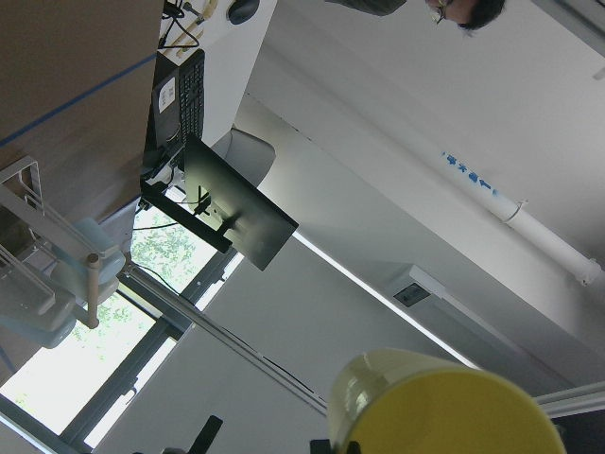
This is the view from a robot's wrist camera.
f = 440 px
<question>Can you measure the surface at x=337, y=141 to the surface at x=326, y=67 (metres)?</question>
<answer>0.417</answer>
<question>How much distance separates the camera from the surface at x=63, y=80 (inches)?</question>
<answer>21.7</answer>
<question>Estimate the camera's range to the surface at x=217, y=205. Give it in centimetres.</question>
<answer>115.1</answer>
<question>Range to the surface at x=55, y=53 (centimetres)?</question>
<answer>50.7</answer>
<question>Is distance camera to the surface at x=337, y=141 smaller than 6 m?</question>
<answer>Yes</answer>
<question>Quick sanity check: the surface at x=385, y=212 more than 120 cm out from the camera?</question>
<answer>Yes</answer>
